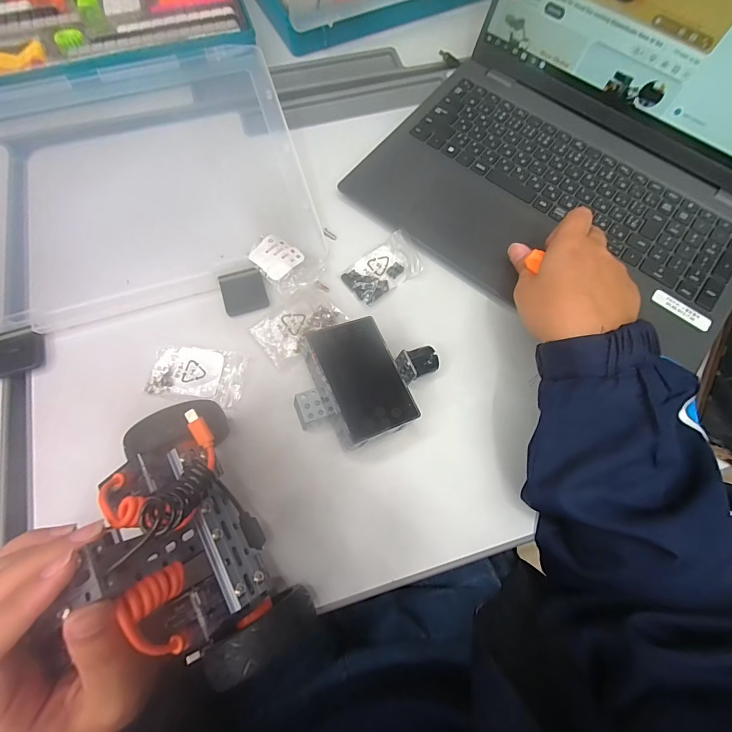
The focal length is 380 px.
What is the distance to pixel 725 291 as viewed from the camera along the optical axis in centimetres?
33.4

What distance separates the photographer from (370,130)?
0.40 meters

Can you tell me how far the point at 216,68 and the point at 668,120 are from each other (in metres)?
0.46

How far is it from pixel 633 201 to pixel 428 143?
8.21 inches

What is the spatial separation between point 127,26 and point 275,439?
0.47 metres

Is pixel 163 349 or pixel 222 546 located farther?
pixel 163 349

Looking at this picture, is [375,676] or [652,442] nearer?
[652,442]

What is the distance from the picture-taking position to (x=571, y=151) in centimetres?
38.3

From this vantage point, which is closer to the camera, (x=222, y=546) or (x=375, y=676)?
(x=222, y=546)

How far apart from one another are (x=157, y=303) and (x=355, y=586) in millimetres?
281

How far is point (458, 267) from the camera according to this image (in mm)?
353

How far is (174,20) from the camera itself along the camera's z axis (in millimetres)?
407

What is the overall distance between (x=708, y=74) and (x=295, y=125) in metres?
0.38

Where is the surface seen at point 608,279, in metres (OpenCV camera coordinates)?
(0.166, -0.059, 0.257)

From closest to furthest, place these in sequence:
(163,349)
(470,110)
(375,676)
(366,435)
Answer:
(366,435) → (163,349) → (375,676) → (470,110)

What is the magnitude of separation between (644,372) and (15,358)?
0.46 meters

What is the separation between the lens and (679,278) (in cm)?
33.8

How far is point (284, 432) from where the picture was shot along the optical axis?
0.30m

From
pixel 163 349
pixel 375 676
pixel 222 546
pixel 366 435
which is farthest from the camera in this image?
pixel 375 676

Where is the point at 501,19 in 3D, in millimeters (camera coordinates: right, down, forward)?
(142, -363, 395)

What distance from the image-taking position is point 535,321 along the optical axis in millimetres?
268

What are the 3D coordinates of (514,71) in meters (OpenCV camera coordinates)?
(0.163, -0.323, 0.413)

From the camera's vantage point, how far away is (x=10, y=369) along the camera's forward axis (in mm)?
310
